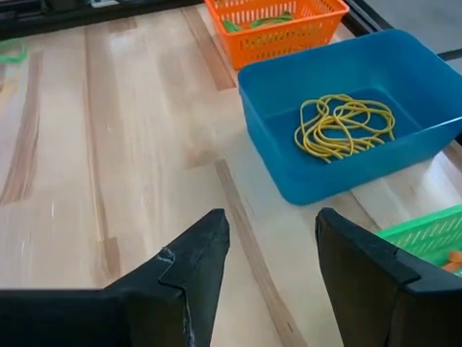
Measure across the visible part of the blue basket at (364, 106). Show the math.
True size ≈ 13.5 cm
Edges: (341, 42), (388, 174)
Size in pixels = √((388 − 341)² + (174 − 42)²) = 140 px
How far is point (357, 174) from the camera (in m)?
0.259
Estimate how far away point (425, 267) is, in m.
0.067
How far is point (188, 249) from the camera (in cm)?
7.4
